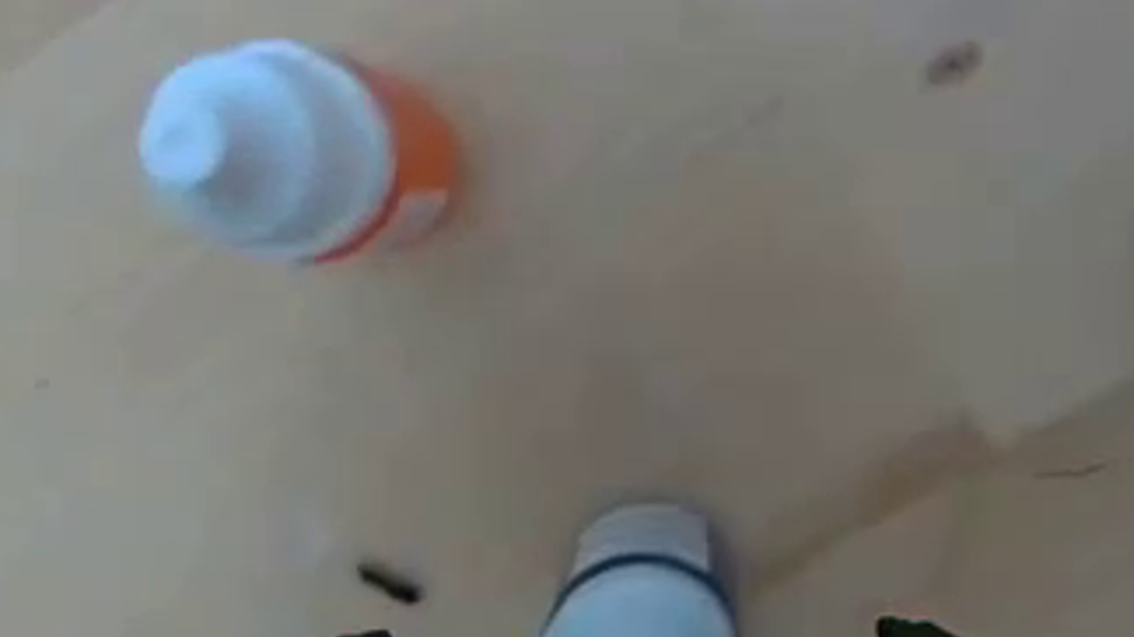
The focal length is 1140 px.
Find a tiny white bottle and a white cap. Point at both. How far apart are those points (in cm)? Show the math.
Tiny white bottle: pixel (638, 635), depth ~ 9.2 cm
White cap: pixel (267, 141), depth ~ 8.2 cm
Difference across the image ~ 4.7 cm
Depth difference = 9.2 - 8.2 = 1.0 cm
Total distance = sqrt(difference across the image**2 + depth difference**2) = sqrt(4.7**2 + 1.0**2) = 4.8 cm
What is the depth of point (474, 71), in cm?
12.2
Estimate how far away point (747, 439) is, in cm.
12.7
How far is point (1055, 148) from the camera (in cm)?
11.5
